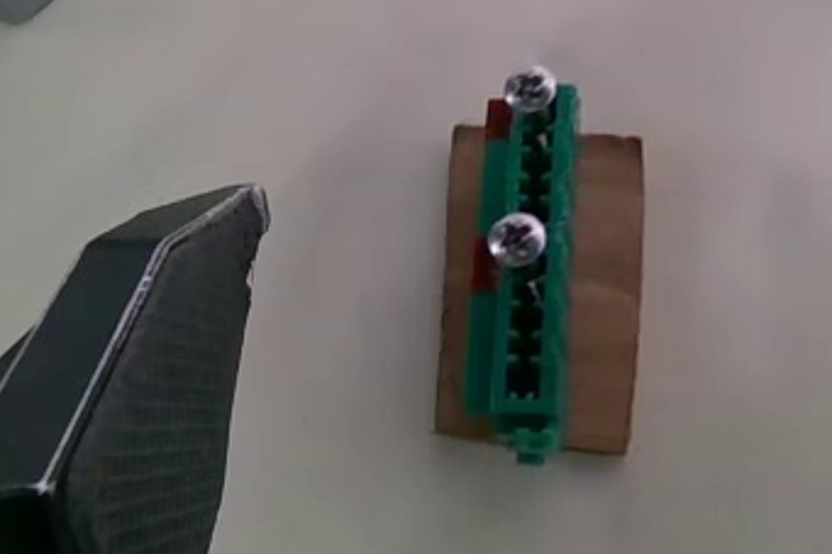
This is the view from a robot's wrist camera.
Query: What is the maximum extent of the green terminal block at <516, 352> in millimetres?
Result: 48
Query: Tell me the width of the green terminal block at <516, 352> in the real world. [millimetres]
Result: 12
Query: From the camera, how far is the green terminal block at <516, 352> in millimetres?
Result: 112
